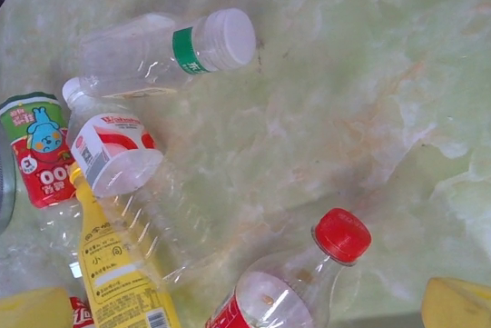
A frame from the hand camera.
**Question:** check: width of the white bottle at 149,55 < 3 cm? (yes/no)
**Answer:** No.

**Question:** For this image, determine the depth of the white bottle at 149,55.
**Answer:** 27.0 cm.

